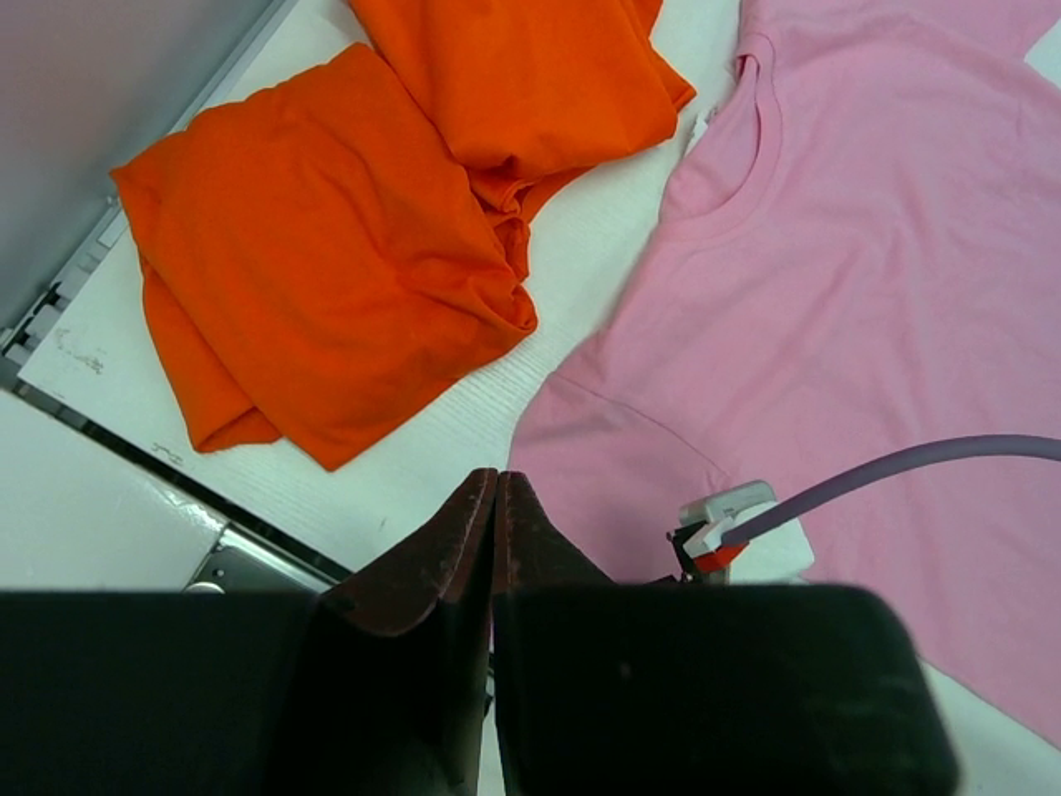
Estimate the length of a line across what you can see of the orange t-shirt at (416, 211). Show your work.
True size ≈ 20.2 cm
Edges: (316, 68), (511, 346)
Size in pixels = √((511 − 316)² + (346 − 68)²) = 340 px
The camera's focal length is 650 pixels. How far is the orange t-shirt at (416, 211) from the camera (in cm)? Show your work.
Distance = focal length × true size / size in pixels = 650 × 20.2 / 340 = 38.6 cm
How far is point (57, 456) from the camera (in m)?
0.376
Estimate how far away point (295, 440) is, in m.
0.385
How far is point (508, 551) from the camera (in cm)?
9.5
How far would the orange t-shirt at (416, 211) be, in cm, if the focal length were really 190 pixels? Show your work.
Distance = focal length × true size / size in pixels = 190 × 20.2 / 340 = 11.3 cm
